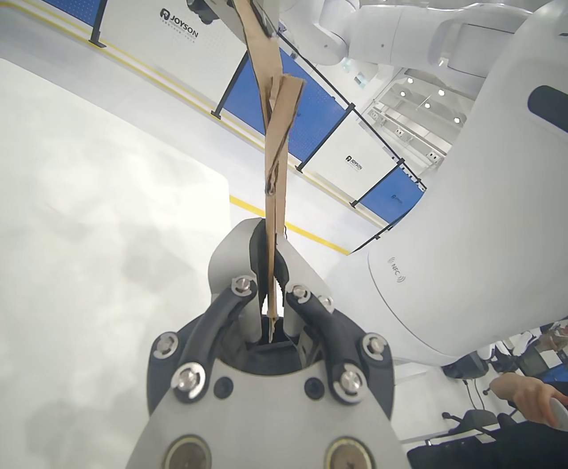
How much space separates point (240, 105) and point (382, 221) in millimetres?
3220

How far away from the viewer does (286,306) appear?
88 mm

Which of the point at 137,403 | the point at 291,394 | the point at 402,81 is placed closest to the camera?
the point at 291,394

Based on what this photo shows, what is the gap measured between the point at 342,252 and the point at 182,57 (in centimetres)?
280.0

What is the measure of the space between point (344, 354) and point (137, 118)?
218.7 cm

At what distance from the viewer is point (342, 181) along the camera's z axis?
3576mm

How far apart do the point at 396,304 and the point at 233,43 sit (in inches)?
115.37

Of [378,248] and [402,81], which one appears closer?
[378,248]

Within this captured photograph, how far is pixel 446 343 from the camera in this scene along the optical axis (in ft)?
0.871

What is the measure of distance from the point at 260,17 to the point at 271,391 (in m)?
0.183

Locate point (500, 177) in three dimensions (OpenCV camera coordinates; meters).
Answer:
(0.224, -0.059, 0.192)

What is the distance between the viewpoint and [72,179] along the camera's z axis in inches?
12.89

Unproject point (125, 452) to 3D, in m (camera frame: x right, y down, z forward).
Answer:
(-0.141, 0.206, 0.183)

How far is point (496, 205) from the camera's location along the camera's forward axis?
0.196 m

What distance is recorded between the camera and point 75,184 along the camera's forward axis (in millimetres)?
326

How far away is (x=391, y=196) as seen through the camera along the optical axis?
3.718 m

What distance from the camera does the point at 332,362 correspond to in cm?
6.2

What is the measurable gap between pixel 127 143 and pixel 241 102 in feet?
8.619

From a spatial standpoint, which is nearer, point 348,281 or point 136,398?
point 136,398

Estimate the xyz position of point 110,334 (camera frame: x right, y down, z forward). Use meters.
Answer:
(-0.189, 0.112, 0.239)

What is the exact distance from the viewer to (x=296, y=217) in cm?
231.0

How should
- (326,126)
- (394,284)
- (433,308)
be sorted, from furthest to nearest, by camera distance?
(326,126) > (394,284) > (433,308)
